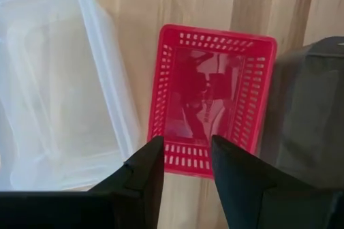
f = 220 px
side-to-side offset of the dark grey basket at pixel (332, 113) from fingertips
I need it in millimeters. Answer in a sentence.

The side-to-side move that centers the gripper on the dark grey basket at pixel (332, 113) is 193 millimeters to the right.

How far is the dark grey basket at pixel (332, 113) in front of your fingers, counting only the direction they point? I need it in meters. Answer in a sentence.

The fingertips would draw even with the dark grey basket at pixel (332, 113) after a forward move of 0.160 meters.

